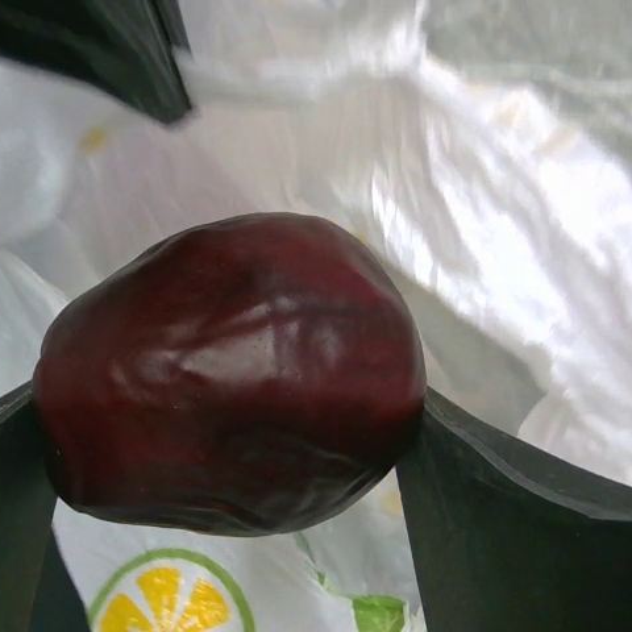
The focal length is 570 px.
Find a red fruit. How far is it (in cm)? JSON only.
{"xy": [229, 374], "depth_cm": 10.0}
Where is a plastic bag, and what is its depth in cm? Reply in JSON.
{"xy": [582, 352], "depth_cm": 15.5}
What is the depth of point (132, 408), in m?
0.103
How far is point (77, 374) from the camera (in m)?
0.107
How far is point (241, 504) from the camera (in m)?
0.108
